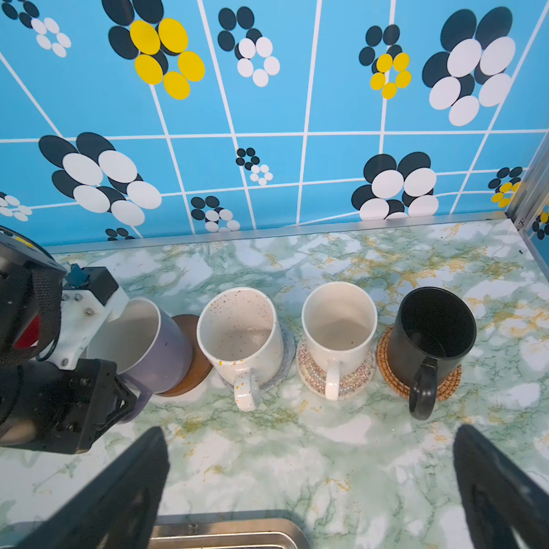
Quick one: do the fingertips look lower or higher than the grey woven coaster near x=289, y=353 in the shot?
Lower.
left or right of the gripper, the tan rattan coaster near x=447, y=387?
Right.
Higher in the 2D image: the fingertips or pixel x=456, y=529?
The fingertips.
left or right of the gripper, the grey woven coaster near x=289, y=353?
Left.
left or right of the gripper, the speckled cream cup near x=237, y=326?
Left.
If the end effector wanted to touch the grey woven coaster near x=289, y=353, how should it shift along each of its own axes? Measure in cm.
1.9 centimeters to the left, 19.9 centimeters down and 26.7 centimeters forward.
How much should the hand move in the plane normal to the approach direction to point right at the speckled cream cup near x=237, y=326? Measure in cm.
9.1 centimeters to the left and 16.9 centimeters down.
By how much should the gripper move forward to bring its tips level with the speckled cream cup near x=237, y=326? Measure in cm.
28.2 centimeters.
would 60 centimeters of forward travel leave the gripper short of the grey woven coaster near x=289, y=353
No.
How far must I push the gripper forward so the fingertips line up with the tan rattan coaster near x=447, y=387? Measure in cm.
22.1 centimeters.
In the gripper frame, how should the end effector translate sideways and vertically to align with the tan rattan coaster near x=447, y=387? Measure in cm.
18.0 centimeters to the right and 20.8 centimeters down.
